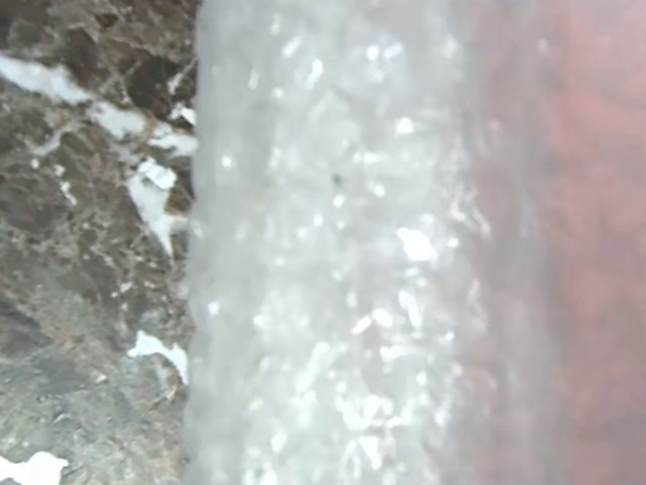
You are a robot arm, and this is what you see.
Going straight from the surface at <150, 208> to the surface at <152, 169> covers 0.009 m.
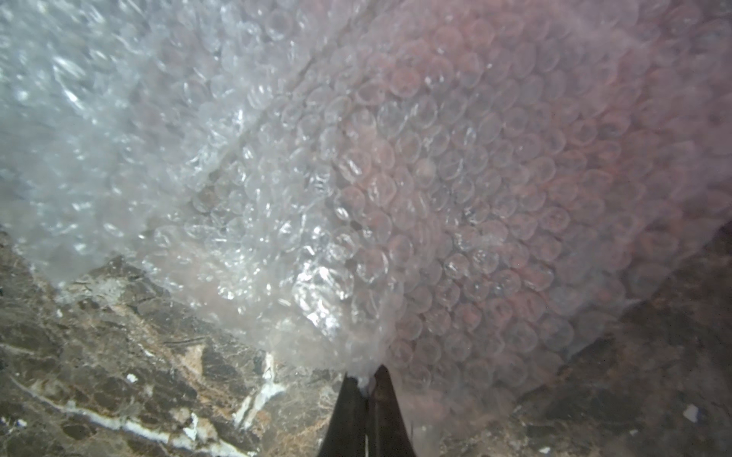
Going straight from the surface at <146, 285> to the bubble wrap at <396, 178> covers 0.125 m.
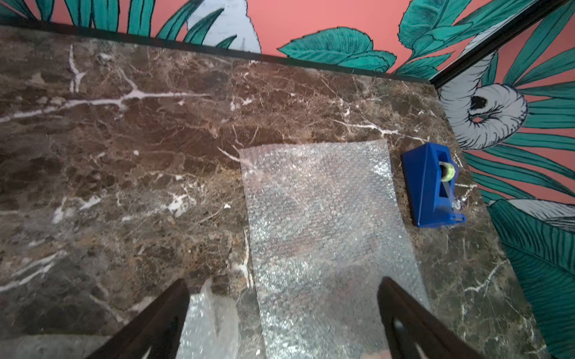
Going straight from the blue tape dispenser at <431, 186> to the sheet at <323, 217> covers 0.226 m.
